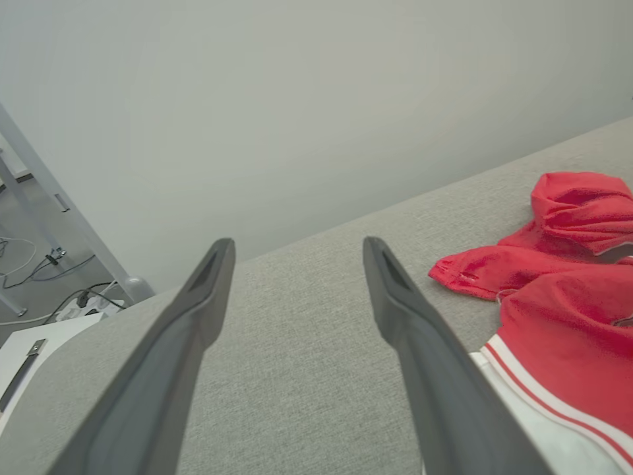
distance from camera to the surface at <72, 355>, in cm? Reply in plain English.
The surface at <72, 355> sits 35.0 centimetres from the camera.

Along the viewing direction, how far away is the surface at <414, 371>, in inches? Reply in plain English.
The surface at <414, 371> sits 2.8 inches from the camera.

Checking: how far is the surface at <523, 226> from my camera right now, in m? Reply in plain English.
The surface at <523, 226> sits 0.339 metres from the camera.

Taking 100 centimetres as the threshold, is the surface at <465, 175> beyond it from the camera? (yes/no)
no

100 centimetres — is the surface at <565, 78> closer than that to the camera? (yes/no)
yes

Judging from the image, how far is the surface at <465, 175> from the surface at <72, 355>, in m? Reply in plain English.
The Euclidean distance from the surface at <465, 175> to the surface at <72, 355> measures 0.740 metres.

